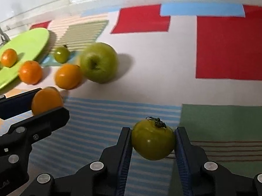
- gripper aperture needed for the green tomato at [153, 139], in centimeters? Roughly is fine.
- Roughly 3cm
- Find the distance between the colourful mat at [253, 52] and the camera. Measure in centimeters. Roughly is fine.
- Roughly 22cm
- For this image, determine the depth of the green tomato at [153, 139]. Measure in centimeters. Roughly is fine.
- Roughly 11cm
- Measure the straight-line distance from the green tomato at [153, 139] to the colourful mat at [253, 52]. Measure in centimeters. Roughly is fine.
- Roughly 19cm
